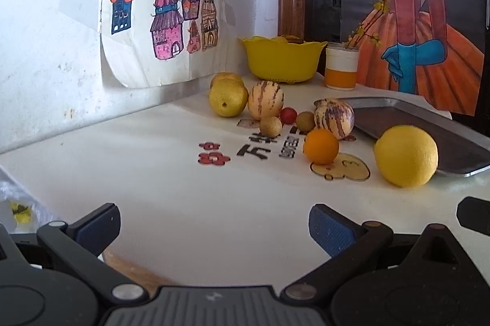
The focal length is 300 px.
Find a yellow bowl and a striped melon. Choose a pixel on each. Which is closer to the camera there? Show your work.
Yellow bowl: at (272, 59), depth ≈ 62.8 cm
Striped melon: at (266, 94), depth ≈ 37.6 cm
Compare the depths: 37.6 < 62.8
Answer: striped melon
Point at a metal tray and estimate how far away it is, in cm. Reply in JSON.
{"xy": [465, 154], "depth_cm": 28.0}
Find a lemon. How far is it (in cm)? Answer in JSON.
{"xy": [406, 152], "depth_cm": 20.8}
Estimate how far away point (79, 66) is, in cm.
28.9
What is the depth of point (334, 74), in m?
0.629
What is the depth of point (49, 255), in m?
0.075
